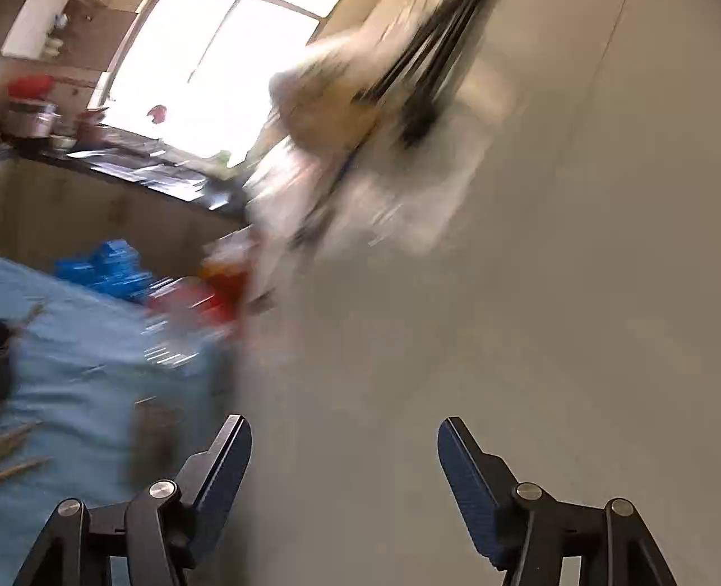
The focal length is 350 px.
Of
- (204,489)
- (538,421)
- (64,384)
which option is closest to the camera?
(204,489)

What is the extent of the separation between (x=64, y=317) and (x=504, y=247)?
774 mm

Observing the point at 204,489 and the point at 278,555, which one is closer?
the point at 204,489

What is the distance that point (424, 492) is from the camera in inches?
8.74

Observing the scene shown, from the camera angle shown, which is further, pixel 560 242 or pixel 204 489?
pixel 560 242

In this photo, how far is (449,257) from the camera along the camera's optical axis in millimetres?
306

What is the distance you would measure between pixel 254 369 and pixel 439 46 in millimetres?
784

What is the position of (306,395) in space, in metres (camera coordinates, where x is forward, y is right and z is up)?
(0.479, -0.078, -0.148)

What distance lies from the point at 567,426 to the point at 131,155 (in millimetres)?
2284

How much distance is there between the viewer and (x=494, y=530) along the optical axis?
60mm

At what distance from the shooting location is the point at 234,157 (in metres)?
1.919

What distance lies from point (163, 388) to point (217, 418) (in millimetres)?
133

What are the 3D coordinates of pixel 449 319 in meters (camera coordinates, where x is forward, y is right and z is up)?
(0.277, 0.073, -0.021)

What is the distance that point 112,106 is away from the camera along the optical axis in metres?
1.376

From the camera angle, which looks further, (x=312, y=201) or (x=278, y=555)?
(x=312, y=201)

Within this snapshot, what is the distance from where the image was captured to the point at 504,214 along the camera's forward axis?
25.8 cm

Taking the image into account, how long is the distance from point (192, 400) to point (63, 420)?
0.824ft

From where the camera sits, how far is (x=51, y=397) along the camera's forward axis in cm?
36.6

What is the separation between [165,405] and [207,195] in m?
1.307

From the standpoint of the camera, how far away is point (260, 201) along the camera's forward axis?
2.595 feet

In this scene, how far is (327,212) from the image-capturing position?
693mm

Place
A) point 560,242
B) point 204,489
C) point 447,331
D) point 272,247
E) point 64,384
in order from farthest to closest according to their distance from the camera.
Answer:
point 272,247, point 64,384, point 447,331, point 560,242, point 204,489

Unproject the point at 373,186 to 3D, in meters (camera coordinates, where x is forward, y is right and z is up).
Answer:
(0.531, 0.021, 0.170)
